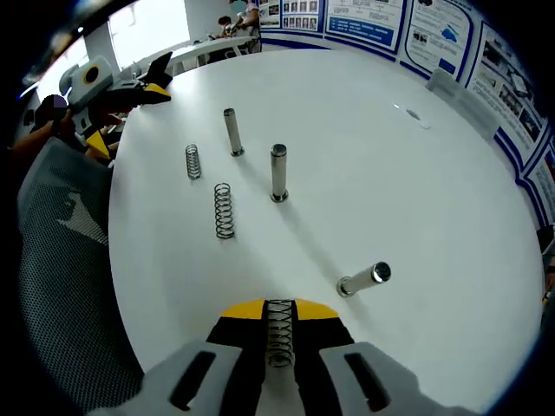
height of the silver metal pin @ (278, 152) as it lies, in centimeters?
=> 5.9 centimetres
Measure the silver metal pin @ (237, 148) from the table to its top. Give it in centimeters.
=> 5.8 centimetres
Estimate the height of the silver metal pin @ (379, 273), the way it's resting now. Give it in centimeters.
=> 5.9 centimetres
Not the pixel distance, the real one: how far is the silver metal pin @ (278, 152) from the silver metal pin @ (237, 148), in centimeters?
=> 9.4 centimetres
